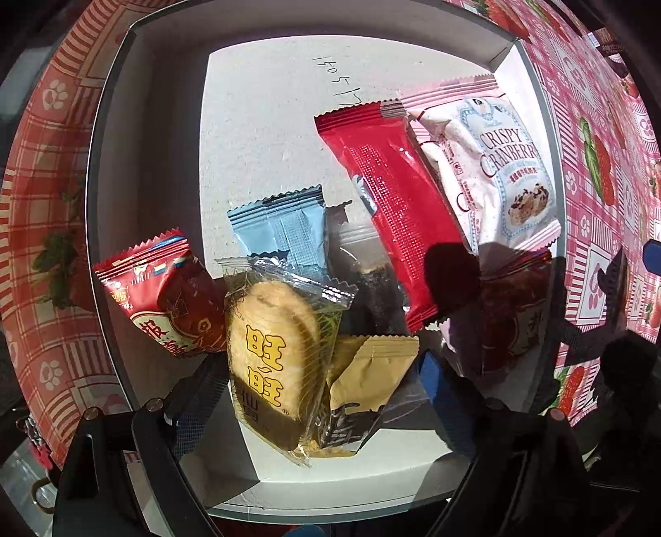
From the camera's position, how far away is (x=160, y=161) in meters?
0.085

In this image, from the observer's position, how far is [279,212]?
87 millimetres

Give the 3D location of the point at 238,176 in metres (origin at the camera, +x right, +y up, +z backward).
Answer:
(-0.035, 0.042, -0.092)

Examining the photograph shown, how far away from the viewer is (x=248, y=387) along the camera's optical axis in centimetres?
8.3

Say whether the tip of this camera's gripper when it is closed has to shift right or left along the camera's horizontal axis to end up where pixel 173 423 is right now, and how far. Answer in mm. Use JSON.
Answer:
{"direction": "left", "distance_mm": 46}

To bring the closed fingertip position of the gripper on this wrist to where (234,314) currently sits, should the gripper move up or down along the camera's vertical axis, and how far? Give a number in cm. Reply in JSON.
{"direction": "up", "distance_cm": 2.4}

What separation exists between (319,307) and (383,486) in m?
0.148

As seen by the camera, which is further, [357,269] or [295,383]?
[357,269]

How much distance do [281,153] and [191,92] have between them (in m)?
0.057

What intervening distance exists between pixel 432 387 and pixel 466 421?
2.8 centimetres

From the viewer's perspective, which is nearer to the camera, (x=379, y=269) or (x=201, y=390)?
(x=201, y=390)

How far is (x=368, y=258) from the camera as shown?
102 millimetres

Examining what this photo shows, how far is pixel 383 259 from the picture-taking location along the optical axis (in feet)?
0.332

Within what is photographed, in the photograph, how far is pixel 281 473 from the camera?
5.05 inches

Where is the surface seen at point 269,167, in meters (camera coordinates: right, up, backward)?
(-0.022, 0.045, -0.092)

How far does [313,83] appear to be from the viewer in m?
0.086

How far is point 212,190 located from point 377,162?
0.217 feet

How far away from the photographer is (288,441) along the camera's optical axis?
85 mm

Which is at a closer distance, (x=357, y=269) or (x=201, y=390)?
(x=201, y=390)

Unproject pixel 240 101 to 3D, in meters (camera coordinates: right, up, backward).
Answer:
(-0.036, 0.077, -0.085)

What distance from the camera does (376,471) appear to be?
0.131m

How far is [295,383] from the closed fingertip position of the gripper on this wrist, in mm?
54

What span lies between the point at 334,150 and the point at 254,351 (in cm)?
7.9

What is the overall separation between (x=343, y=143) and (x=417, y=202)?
1.41 inches

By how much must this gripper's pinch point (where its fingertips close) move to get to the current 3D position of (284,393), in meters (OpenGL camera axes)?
(-0.013, -0.003, 0.052)
